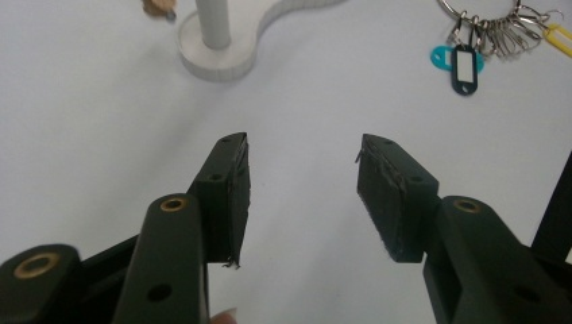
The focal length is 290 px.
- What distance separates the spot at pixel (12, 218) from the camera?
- About 17.6 cm
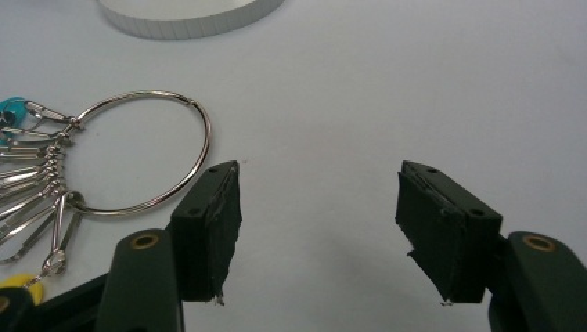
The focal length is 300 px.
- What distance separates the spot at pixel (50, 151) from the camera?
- About 16.1 cm
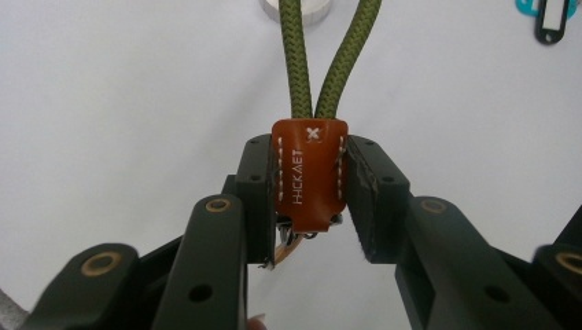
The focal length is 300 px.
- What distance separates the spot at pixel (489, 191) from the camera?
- About 22.7 cm
